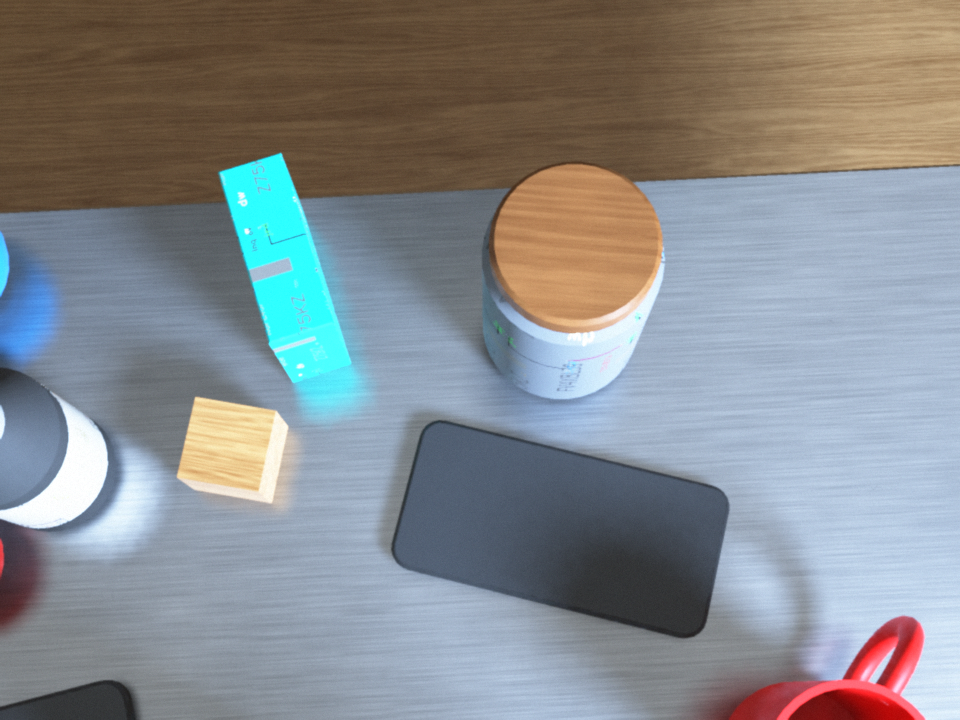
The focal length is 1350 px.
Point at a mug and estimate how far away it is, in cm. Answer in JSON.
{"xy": [856, 692], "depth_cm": 53.7}
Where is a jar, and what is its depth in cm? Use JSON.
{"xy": [569, 278], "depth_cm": 52.0}
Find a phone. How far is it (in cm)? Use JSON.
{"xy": [561, 529], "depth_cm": 61.5}
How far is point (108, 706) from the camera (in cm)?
59.7
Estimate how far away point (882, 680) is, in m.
0.525
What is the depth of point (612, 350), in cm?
55.9
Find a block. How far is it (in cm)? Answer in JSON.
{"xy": [233, 450], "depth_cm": 59.5}
